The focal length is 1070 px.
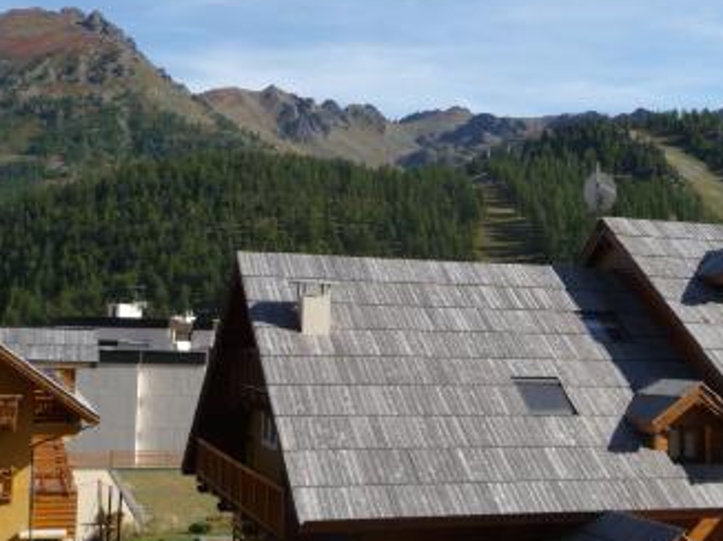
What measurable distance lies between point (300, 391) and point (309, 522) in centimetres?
361

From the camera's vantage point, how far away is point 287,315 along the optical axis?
24.8 metres

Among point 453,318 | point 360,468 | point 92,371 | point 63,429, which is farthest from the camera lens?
point 92,371

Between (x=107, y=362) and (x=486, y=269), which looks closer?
(x=486, y=269)

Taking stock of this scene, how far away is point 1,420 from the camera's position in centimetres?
3571

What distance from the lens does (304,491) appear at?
1999 centimetres

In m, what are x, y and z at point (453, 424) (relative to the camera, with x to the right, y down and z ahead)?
(1.94, 3.23, 22.53)

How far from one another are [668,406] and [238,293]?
36.0 ft

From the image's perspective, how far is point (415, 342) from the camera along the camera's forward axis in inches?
979

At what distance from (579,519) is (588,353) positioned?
515 cm

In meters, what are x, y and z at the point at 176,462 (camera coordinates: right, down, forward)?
(-11.36, 11.80, 67.36)

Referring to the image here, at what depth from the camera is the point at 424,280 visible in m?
27.4

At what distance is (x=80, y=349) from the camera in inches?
1901

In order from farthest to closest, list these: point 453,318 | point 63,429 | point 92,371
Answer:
point 92,371 → point 63,429 → point 453,318

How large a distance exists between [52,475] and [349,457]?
21688 millimetres

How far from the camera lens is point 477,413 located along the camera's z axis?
75.4 ft

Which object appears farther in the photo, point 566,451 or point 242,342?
point 242,342

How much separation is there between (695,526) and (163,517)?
26.4 m

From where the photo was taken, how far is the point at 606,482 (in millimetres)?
21913

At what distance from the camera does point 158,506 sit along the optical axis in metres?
47.6

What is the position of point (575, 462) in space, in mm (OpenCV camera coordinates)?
(4451, 3979, 22209)

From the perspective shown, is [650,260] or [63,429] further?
[63,429]

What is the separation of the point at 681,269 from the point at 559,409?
6603 millimetres
